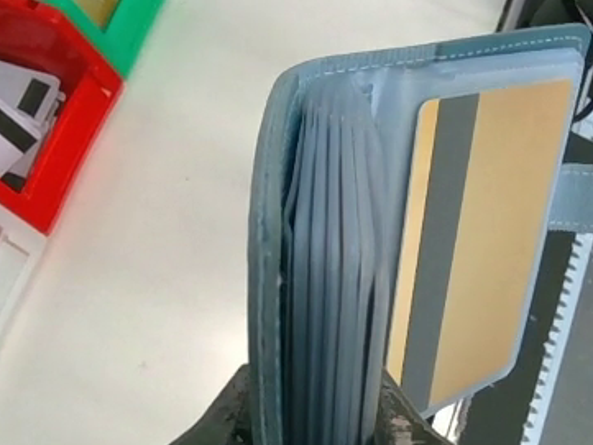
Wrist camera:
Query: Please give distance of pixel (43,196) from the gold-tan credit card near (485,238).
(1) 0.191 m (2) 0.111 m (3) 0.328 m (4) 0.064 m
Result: 3
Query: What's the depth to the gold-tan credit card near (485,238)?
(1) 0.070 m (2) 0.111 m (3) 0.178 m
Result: 3
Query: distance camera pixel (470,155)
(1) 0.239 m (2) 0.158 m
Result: 2
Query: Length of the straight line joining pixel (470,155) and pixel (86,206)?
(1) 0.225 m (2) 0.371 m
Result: 2
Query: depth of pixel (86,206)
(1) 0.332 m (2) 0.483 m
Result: 2
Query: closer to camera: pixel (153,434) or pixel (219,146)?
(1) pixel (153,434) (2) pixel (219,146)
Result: 1
